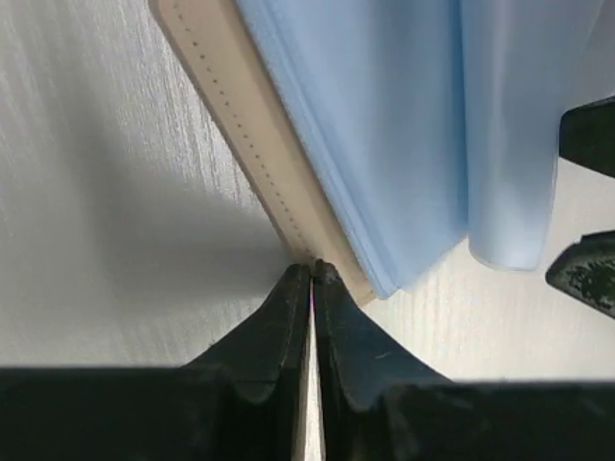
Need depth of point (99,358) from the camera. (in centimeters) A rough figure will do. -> Roughly 13 cm.
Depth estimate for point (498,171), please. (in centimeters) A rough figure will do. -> Roughly 16 cm.
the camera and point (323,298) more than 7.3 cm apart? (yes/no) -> Yes.
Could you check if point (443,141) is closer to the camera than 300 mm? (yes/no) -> Yes.
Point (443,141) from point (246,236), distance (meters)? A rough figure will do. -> Roughly 0.06 m.
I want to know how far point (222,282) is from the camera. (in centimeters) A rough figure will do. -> Roughly 14 cm.
